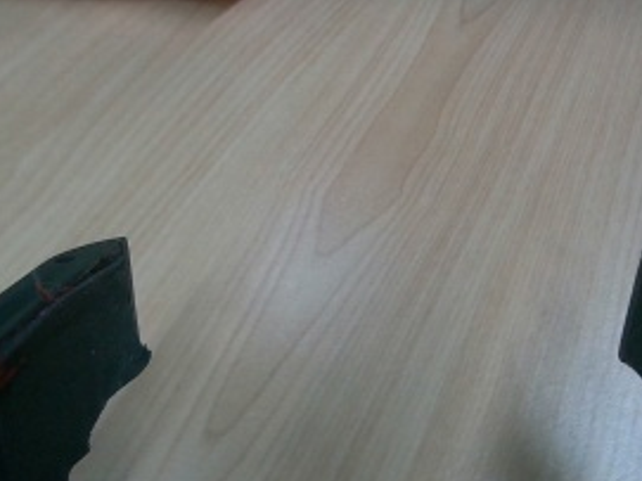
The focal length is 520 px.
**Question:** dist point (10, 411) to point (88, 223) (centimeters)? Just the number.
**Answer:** 12.7

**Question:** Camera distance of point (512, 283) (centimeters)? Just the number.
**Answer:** 14.1

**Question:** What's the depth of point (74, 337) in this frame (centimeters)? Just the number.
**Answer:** 7.2

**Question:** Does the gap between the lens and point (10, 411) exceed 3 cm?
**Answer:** Yes.

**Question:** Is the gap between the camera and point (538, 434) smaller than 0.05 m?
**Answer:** No.

